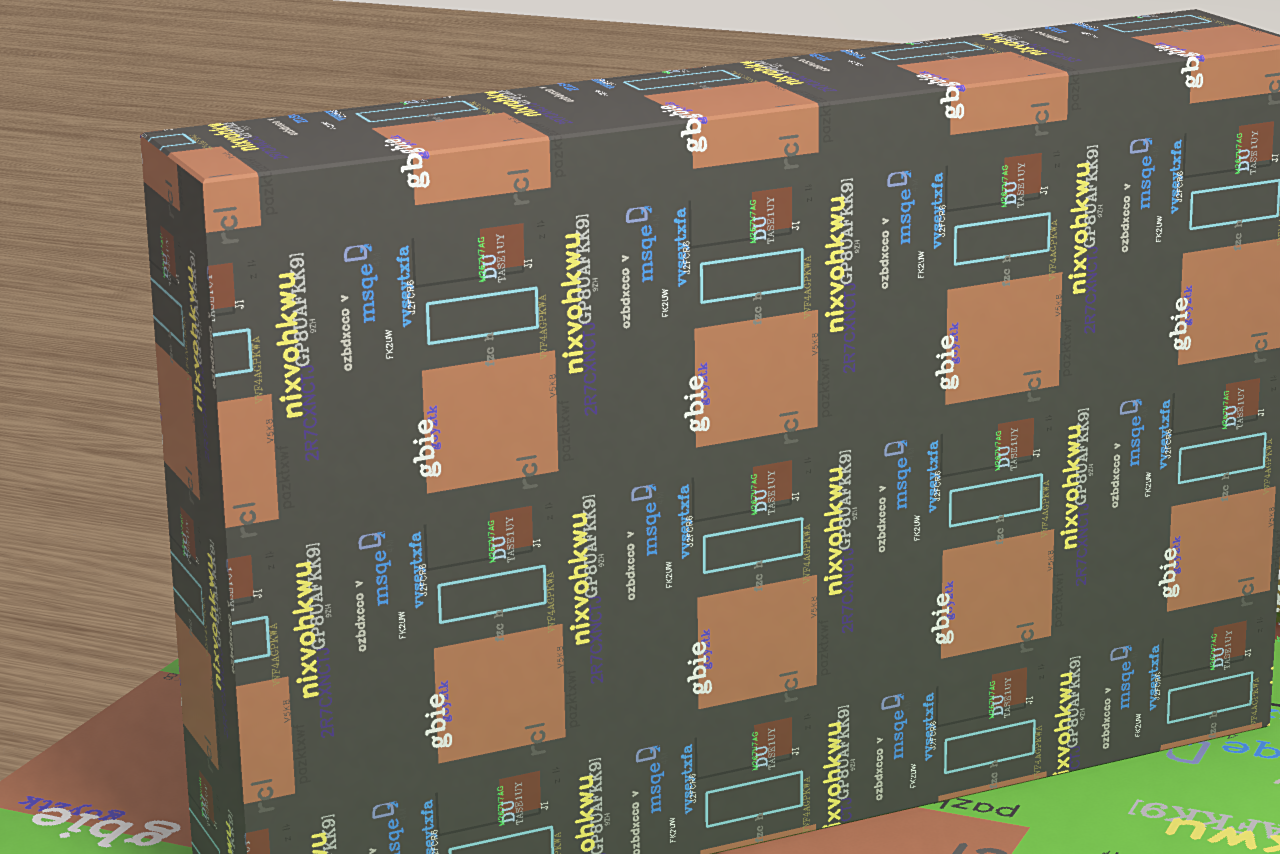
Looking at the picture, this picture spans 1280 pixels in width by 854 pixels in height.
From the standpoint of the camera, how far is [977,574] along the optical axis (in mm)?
806

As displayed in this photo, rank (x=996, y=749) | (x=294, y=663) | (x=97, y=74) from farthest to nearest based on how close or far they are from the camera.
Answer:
(x=97, y=74) → (x=996, y=749) → (x=294, y=663)

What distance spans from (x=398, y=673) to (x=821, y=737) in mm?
125

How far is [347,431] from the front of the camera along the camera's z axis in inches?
28.17

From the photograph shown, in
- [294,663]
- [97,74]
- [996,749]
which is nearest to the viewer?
[294,663]

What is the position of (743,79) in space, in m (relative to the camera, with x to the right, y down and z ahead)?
(0.026, -0.089, 0.769)

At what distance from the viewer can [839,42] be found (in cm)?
570.0

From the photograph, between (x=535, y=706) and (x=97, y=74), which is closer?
(x=535, y=706)

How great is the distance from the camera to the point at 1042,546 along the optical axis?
0.812 m

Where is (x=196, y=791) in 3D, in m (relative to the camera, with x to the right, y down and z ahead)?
(-0.114, 0.094, 0.776)

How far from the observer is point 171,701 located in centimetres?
89.5

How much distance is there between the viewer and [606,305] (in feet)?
2.410

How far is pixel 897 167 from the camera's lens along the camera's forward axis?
0.758m

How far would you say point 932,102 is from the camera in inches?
29.77

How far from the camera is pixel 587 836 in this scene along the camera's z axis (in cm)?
77.8

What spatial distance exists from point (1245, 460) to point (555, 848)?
22.1 centimetres

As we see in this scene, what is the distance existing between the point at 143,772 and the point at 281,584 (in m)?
0.153

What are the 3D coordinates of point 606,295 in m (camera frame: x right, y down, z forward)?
(-0.008, -0.032, 0.734)

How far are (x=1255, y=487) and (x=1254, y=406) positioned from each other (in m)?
0.024

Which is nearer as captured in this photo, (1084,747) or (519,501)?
(519,501)

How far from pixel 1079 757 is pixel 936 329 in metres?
0.140

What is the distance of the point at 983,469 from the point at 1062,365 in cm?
3.5
